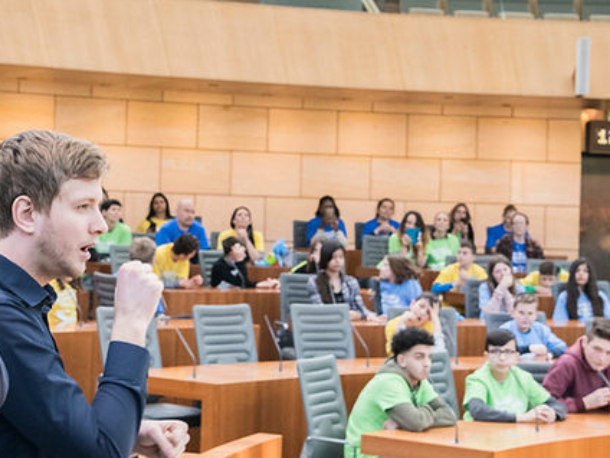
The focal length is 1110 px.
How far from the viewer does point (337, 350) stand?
725cm

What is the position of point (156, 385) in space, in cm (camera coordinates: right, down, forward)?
(-76, 79, 564)

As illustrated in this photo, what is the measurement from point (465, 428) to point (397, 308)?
11.0 ft

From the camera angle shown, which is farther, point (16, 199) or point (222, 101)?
point (222, 101)

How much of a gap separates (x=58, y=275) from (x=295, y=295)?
6999 millimetres

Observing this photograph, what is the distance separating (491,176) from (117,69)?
17.1 ft

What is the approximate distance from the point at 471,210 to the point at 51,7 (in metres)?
6.02

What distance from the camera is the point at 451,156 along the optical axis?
1423 cm

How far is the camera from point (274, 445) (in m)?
3.71

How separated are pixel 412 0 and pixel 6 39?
15.0ft

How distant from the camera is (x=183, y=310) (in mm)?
8736

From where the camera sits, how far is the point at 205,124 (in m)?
13.5

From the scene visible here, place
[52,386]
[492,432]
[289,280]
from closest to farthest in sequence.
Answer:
[52,386]
[492,432]
[289,280]

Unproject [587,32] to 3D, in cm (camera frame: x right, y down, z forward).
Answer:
(320, -224, 1291)

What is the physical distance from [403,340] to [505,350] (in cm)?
59

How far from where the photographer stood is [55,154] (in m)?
1.68

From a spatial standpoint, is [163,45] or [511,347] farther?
[163,45]

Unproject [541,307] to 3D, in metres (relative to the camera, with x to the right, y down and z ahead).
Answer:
(2.05, 0.68, 9.96)

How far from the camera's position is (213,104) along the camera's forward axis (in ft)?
44.3

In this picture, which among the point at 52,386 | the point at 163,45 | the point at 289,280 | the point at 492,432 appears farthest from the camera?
the point at 163,45

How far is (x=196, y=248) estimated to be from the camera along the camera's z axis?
9389 mm

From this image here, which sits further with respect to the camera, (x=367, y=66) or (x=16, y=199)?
(x=367, y=66)

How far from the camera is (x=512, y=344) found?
18.4ft
